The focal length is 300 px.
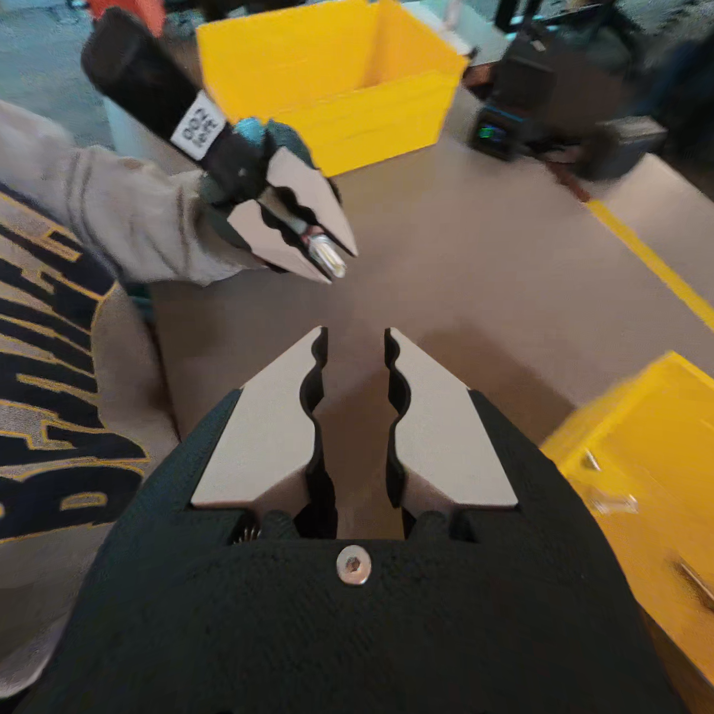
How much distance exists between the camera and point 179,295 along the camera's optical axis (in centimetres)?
34.4

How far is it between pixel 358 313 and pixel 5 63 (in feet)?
9.566

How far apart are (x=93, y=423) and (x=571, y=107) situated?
74.3 centimetres

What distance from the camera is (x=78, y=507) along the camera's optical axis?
19.1 centimetres

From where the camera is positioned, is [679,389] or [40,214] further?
[40,214]

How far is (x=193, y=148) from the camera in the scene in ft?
0.741

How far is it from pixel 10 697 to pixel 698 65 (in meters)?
2.469

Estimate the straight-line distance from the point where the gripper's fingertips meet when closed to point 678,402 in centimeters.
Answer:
25.9

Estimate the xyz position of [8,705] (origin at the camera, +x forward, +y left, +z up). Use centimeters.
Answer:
(20.5, 23.9, -23.9)

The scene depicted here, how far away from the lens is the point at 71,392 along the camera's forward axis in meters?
0.213

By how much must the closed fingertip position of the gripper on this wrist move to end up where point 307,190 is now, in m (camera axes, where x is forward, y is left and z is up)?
(0.042, 0.032, 0.096)

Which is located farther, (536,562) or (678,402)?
(678,402)

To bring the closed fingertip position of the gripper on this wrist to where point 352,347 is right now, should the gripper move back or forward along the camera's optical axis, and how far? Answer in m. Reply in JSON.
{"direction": "forward", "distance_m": 0.172}

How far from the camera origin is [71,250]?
25.8 cm

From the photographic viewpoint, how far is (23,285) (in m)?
0.208

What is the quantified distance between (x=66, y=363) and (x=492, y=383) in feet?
1.199

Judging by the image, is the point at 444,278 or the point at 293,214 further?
the point at 444,278

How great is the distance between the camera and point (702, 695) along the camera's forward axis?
172 mm

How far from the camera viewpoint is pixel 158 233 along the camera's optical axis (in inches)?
11.65

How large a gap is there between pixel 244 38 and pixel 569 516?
61.9 cm

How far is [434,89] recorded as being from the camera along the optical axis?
380 mm

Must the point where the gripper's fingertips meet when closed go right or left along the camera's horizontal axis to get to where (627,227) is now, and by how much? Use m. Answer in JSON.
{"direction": "right", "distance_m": 0.370}

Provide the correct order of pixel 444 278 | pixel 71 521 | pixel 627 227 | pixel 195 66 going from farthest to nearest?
pixel 195 66 > pixel 627 227 > pixel 444 278 > pixel 71 521

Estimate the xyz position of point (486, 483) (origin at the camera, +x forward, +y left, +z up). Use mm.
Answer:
(67, -29, -28)

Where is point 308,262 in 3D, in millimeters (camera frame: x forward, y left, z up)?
(188, 30, 59)

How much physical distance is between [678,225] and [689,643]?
0.478 m

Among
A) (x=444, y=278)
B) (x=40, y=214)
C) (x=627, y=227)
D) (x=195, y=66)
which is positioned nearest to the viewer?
(x=40, y=214)
